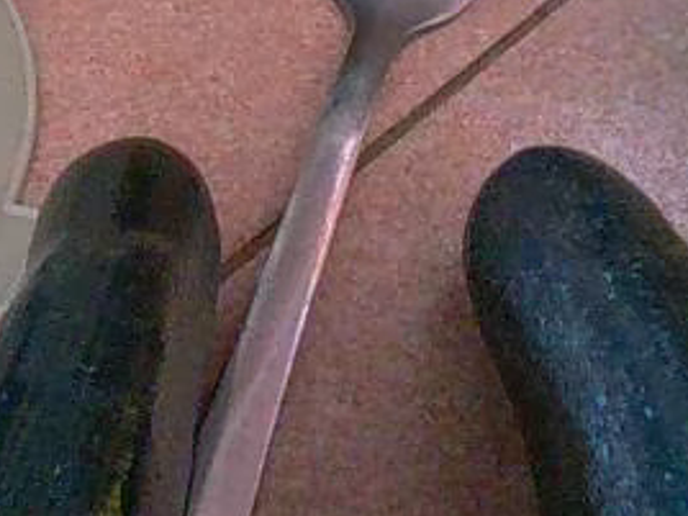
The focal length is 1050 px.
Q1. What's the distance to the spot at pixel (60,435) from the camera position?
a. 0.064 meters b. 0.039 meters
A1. a

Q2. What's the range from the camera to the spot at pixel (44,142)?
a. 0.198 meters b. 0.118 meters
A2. b

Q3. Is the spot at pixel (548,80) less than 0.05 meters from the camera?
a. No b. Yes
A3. a

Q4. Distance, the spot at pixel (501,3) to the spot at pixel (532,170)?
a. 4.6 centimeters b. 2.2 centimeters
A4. a

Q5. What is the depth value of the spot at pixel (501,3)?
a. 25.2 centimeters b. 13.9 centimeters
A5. b

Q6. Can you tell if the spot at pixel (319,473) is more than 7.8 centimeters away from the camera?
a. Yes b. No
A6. a

